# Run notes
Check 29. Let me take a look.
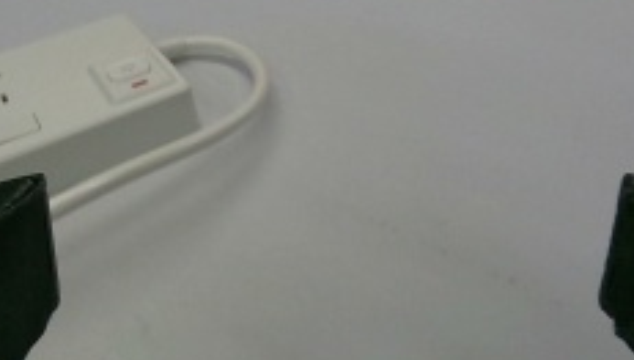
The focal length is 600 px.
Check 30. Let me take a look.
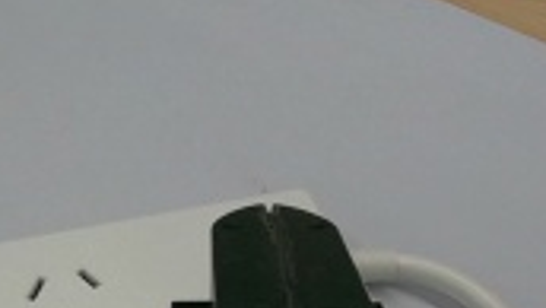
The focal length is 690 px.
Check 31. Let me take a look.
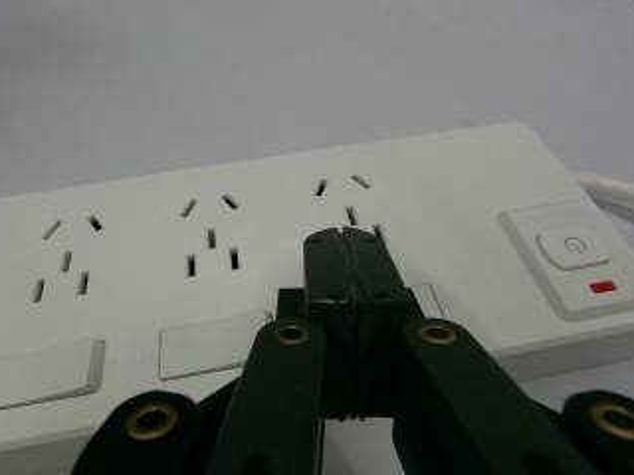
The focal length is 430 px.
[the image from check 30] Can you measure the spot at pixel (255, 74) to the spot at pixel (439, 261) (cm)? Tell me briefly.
They're about 12.9 cm apart.
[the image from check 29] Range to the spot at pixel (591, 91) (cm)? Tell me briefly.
Roughly 26.6 cm.
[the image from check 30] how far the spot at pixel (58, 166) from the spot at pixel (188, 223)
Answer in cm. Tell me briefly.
About 7.7 cm.
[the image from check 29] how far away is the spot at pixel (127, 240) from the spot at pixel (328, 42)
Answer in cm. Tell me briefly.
Roughly 15.3 cm.
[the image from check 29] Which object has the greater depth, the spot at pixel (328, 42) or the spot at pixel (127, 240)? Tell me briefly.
Looks like the spot at pixel (328, 42).
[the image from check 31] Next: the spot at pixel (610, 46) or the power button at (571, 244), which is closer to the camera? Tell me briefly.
The power button at (571, 244) is in front.
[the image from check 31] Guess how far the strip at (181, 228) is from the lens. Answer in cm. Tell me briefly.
Roughly 13.3 cm.
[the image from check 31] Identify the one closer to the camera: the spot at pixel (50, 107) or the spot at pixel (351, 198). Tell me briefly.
The spot at pixel (351, 198), by the look of it.
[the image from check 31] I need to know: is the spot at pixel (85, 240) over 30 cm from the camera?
no
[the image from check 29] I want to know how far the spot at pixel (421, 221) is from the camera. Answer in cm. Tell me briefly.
Roughly 21.5 cm.
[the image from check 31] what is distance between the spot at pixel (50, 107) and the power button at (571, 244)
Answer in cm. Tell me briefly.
24.1 cm or so.
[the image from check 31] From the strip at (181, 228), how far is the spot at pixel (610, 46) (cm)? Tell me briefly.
Roughly 25.2 cm.
